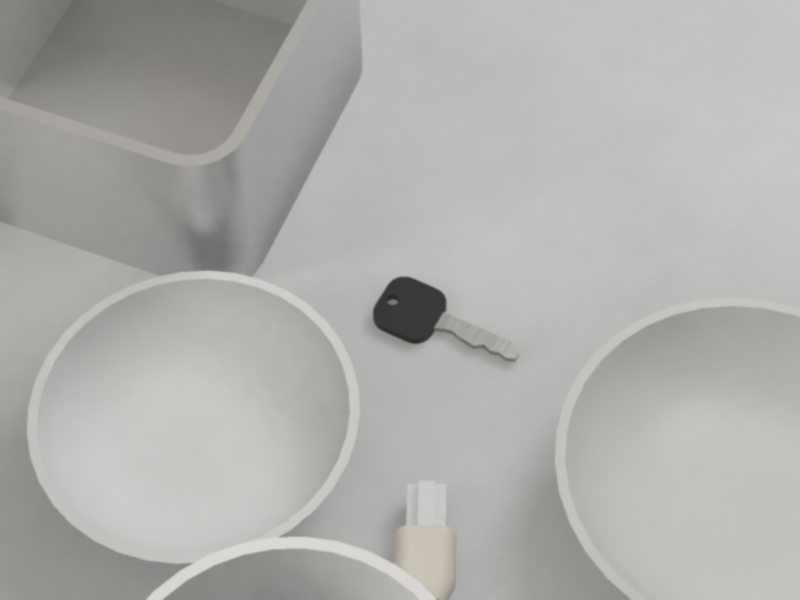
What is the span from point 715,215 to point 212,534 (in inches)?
7.92

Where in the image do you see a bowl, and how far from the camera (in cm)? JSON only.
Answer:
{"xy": [193, 416], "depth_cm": 54.3}

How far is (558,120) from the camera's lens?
60.9 cm

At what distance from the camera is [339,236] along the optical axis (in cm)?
58.4

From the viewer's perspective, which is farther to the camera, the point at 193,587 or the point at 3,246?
the point at 3,246

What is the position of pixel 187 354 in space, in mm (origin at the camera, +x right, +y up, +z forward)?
(-68, -17, 554)

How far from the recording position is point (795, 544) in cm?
51.8

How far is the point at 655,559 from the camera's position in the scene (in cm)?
51.4

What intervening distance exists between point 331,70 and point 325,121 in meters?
0.020

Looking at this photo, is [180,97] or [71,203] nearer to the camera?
[71,203]

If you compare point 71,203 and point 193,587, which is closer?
point 193,587

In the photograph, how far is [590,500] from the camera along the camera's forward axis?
0.515 meters

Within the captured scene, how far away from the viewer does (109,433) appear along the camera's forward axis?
0.540 metres

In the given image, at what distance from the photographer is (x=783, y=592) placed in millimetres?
509

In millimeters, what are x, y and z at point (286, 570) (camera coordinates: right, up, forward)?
(-28, -66, 425)

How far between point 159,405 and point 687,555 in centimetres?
16.9

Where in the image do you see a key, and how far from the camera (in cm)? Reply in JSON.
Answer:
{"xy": [431, 317], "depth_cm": 56.3}

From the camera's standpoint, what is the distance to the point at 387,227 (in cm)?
58.6

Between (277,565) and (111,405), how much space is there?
0.139m
